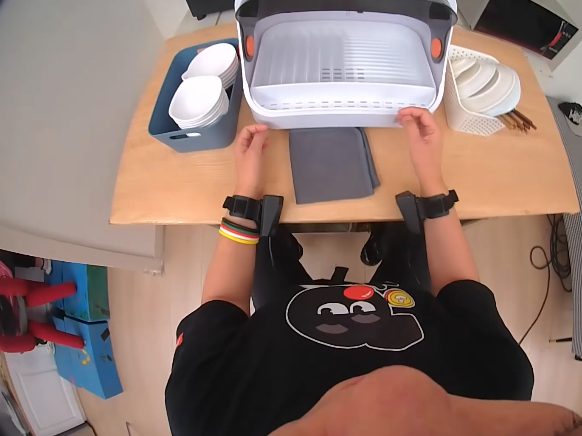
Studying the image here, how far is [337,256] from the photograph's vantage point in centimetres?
121.6

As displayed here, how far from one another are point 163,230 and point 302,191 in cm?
125.5

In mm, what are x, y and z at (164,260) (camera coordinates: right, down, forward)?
(-740, 241, 1363)

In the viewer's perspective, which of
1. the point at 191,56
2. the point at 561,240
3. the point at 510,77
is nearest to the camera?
the point at 510,77

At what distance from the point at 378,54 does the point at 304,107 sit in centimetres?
22.6

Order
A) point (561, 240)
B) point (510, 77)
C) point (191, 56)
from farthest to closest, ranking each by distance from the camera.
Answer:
1. point (561, 240)
2. point (191, 56)
3. point (510, 77)

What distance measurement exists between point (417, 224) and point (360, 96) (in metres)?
0.27

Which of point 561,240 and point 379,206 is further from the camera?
point 561,240

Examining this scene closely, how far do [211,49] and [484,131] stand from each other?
2.067 ft

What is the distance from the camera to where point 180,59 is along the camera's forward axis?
470 millimetres

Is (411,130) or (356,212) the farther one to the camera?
(356,212)

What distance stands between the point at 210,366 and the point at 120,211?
0.51 m

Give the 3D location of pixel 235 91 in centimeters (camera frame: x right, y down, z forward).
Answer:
(-11.9, -24.5, 46.5)

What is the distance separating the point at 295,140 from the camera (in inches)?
19.04

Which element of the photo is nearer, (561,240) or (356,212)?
(356,212)

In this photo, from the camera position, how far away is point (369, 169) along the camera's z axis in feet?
1.44

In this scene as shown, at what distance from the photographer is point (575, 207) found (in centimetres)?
35.6

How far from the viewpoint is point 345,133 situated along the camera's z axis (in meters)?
0.46

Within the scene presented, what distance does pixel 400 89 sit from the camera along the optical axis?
0.43 meters

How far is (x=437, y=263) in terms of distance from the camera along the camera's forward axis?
362mm

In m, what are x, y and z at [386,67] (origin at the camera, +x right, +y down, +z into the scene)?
(0.194, -0.330, 0.470)

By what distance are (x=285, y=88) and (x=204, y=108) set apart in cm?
16.7

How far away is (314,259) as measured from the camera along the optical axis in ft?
4.00
